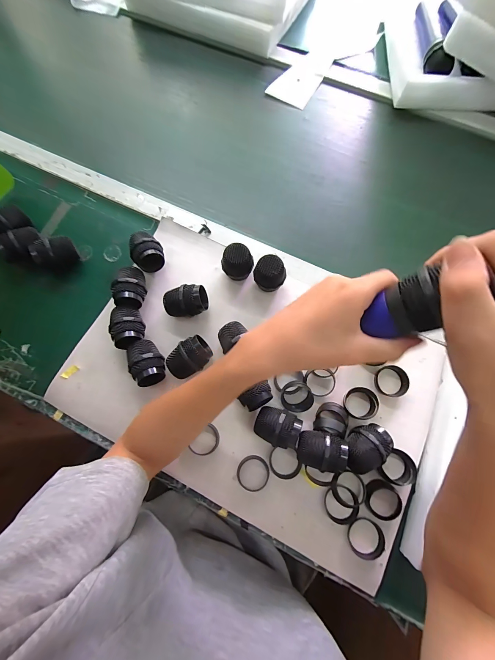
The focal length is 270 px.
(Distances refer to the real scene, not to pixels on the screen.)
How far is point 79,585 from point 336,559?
295mm

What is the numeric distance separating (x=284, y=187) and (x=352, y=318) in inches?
15.99

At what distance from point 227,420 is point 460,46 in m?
0.733

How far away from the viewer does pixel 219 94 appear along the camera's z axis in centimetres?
56.8

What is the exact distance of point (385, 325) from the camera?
20.8cm

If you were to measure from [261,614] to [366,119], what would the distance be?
0.841 meters

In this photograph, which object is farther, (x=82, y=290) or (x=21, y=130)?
(x=21, y=130)

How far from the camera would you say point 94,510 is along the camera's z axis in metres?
0.238

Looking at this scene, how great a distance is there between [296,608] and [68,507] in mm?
331

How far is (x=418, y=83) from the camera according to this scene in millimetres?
504

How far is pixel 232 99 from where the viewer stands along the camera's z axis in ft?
1.847

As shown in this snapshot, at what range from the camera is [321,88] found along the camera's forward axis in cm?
56.8

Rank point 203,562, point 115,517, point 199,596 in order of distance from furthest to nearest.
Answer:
point 203,562
point 199,596
point 115,517

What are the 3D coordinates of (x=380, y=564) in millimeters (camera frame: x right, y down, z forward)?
(170, 298, 349)

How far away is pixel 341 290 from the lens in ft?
0.671

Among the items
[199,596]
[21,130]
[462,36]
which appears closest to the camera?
[199,596]

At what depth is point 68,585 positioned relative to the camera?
0.675 feet

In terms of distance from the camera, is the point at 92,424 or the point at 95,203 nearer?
the point at 92,424

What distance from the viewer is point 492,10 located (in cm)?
43.2

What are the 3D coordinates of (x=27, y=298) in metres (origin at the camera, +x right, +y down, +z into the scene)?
(-0.357, -0.051, 0.446)

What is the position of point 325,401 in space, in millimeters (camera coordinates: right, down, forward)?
(114, 104, 399)

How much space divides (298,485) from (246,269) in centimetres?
31.4

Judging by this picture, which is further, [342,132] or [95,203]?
[342,132]
